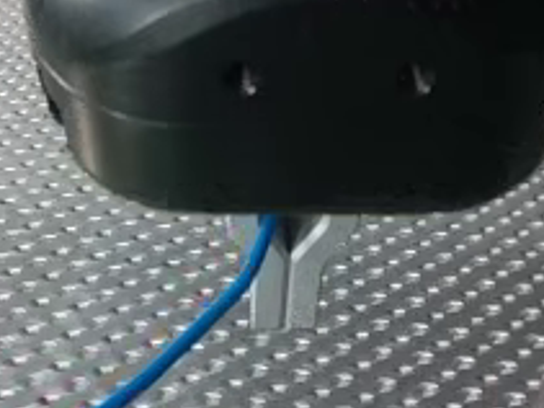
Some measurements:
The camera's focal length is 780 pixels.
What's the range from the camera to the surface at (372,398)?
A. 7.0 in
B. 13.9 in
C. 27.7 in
B. 13.9 in
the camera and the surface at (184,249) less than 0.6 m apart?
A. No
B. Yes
B. Yes
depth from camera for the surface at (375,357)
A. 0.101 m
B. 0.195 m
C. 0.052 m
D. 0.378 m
D. 0.378 m
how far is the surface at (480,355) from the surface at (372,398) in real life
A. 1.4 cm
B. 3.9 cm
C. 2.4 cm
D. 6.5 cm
D. 6.5 cm
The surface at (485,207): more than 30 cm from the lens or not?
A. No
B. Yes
B. Yes
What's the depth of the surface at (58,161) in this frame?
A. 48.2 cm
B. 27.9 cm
A. 48.2 cm
